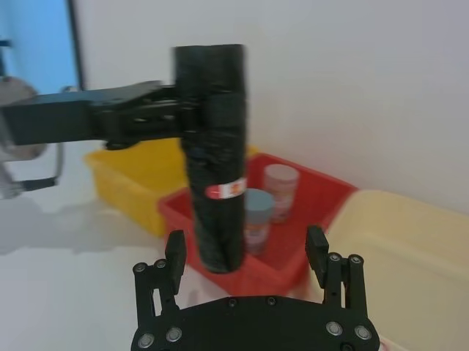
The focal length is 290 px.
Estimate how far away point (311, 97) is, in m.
0.485
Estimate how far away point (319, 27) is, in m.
0.437
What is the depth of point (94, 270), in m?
0.332
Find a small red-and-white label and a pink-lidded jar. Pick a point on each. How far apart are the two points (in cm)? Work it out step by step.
Small red-and-white label: pixel (229, 190), depth ≈ 18.2 cm
Pink-lidded jar: pixel (281, 177), depth ≈ 40.1 cm
Difference in the image plane ≈ 6.7 cm
Depth difference = 40.1 − 18.2 = 21.9 cm
Total distance = √(difference in the image plane² + depth difference²) = √(6.7² + 21.9²) = 22.9 cm
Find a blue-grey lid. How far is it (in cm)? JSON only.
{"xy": [259, 201], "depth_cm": 34.0}
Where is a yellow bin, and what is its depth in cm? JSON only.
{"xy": [130, 190], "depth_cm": 36.9}
